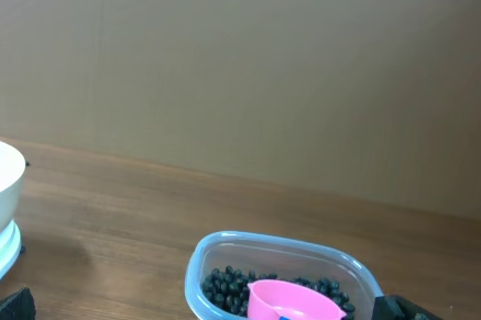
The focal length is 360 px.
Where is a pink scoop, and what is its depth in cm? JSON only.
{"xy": [280, 298], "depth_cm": 30.9}
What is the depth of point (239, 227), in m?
0.491
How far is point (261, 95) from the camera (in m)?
0.580
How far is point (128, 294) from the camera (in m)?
0.350
